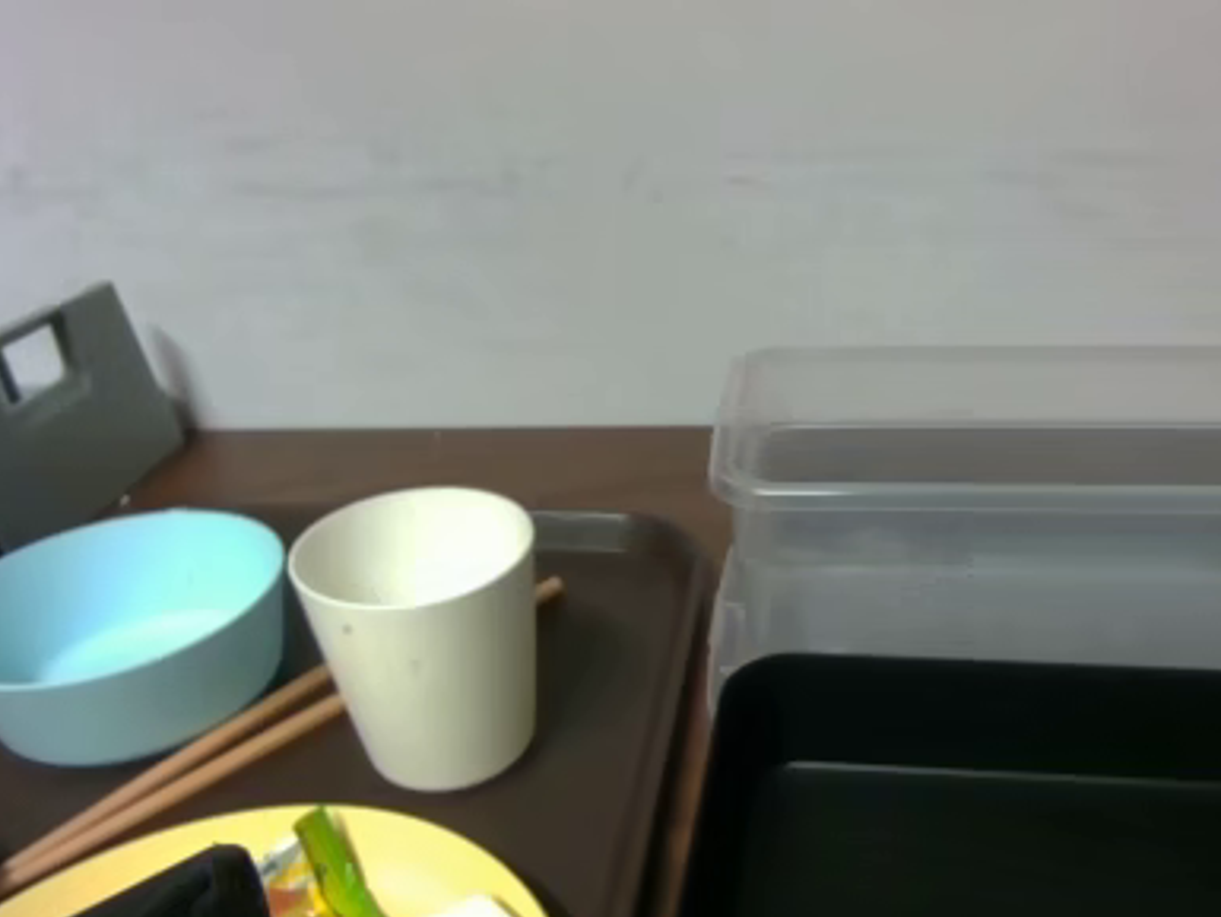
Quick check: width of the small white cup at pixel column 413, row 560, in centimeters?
approximately 6.4cm
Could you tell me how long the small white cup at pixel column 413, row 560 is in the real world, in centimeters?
approximately 10.0cm
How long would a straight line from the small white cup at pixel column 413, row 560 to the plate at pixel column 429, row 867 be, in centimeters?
approximately 10.6cm
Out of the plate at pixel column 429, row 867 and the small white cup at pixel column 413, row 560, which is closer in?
the plate
